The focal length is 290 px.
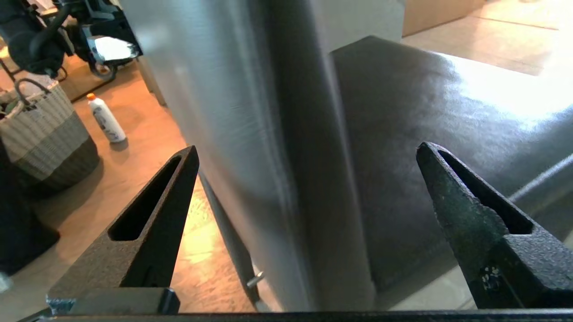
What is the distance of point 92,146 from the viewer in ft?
4.572

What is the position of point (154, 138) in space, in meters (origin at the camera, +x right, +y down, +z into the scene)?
(-0.666, -0.118, 1.447)

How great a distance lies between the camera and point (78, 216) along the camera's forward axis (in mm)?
1102

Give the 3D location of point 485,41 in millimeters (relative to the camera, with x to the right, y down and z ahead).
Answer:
(1302, -794, 1893)

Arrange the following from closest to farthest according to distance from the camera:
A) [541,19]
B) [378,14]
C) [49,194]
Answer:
[378,14] → [49,194] → [541,19]

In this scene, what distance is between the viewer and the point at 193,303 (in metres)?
0.761

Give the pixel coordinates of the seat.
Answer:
[425, 99]

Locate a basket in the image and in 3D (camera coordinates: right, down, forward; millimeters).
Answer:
(45, 133), at (-986, -116, 1171)

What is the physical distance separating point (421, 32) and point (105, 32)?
2.330 m

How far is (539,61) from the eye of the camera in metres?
1.570

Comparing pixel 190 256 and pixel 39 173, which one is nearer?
pixel 190 256

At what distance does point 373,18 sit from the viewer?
70.3 cm

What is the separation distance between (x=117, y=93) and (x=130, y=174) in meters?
1.095

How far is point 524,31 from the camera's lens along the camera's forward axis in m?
1.937

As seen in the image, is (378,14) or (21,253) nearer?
(378,14)

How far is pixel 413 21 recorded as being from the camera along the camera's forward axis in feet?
6.856

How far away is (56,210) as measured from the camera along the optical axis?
46.21 inches

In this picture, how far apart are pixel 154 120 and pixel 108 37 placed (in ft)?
4.394

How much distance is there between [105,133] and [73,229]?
2.025 feet
